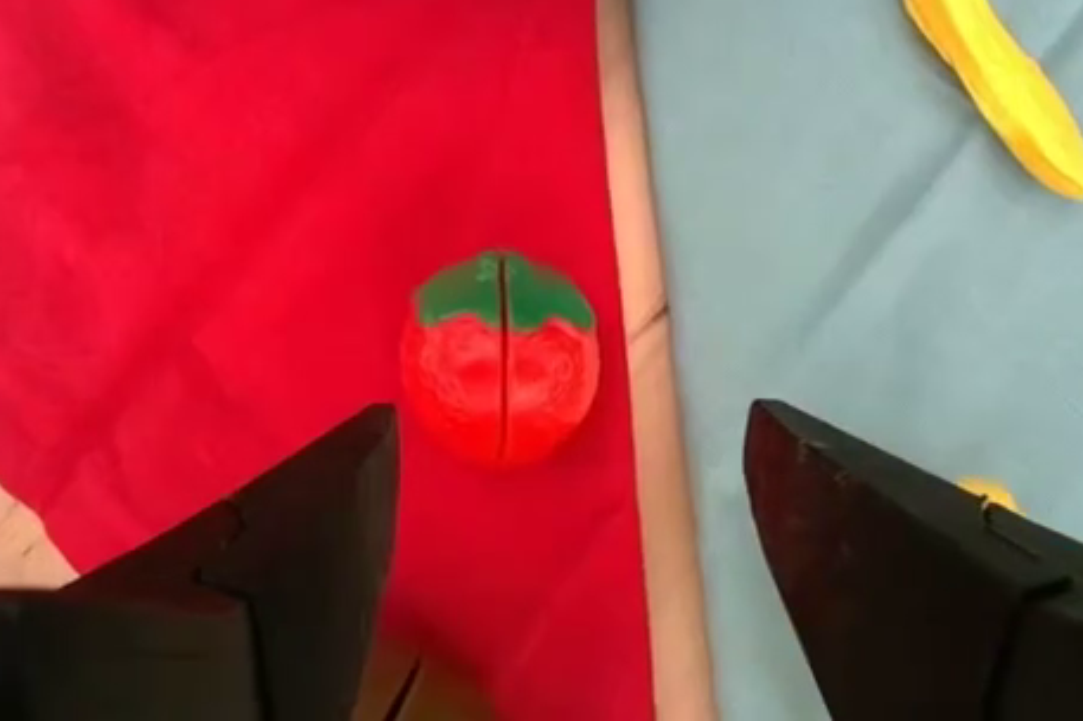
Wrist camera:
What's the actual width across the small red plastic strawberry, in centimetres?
Probably around 4.0 cm.
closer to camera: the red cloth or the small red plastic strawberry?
Pretty sure it's the small red plastic strawberry.
